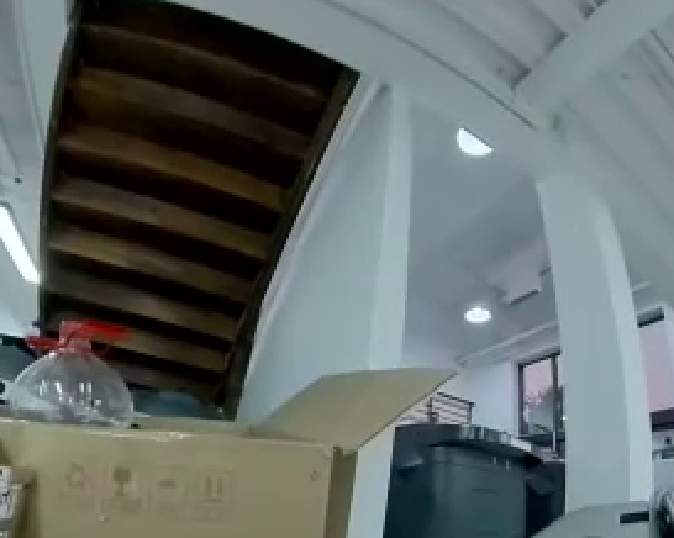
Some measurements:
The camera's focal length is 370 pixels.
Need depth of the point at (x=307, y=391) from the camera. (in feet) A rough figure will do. 3 feet
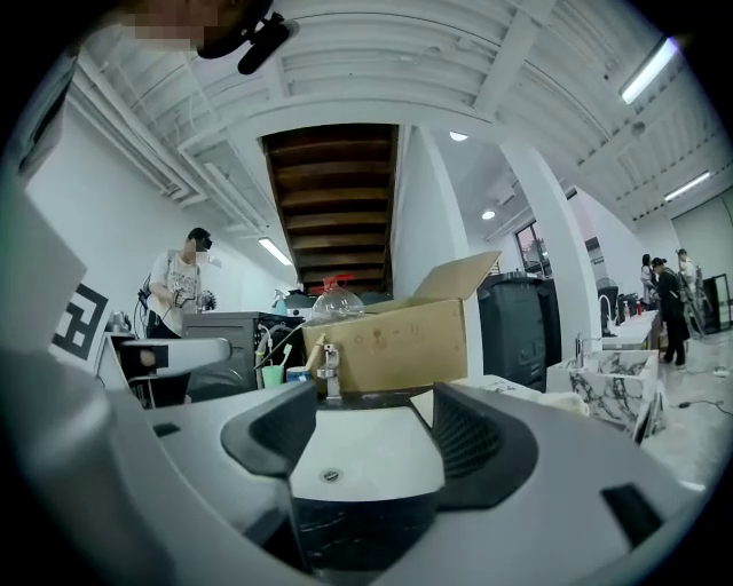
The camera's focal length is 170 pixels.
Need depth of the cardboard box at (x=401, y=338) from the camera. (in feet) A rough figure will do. 2 feet
